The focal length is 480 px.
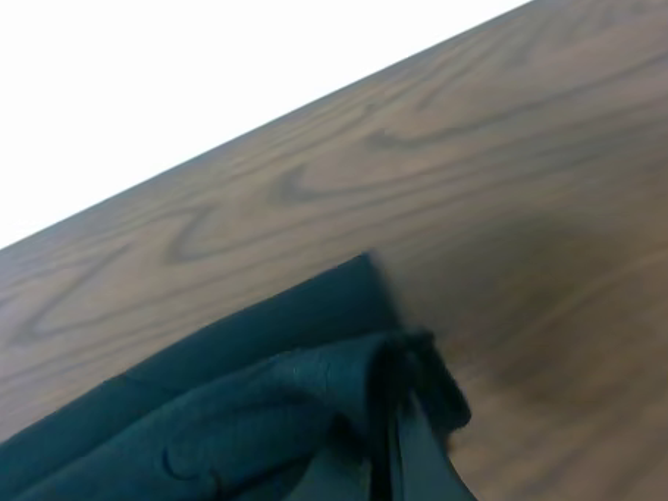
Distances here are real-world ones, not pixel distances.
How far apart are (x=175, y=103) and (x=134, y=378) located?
201 millimetres

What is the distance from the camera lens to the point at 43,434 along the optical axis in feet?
1.064

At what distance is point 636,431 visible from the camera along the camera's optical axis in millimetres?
192

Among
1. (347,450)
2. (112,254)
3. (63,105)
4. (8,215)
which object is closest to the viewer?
(347,450)

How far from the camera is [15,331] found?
0.392 m

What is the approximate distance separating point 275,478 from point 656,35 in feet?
1.151

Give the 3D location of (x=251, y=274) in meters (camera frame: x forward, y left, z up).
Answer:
(0.324, 0.054, -0.016)

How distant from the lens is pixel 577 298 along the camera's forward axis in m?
0.228

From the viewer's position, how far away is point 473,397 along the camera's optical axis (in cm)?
22.7

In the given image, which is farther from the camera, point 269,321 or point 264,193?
point 264,193

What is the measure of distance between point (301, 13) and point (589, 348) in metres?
0.280

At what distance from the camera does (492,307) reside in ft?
0.802

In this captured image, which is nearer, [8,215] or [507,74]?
[507,74]

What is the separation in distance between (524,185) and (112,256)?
0.312 metres

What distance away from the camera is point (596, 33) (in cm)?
30.7

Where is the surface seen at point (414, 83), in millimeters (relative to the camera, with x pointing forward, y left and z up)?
(352, -61, 125)

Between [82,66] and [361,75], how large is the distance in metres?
0.197

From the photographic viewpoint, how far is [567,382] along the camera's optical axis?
0.697 ft

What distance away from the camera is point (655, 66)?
27.4cm

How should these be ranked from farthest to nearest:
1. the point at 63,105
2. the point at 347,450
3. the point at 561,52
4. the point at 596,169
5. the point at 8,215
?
the point at 8,215 → the point at 63,105 → the point at 561,52 → the point at 596,169 → the point at 347,450

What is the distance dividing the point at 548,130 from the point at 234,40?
8.74 inches

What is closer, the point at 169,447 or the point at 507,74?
the point at 169,447

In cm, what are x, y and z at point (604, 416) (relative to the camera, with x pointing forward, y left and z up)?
(20.0, -12.0, -7.4)
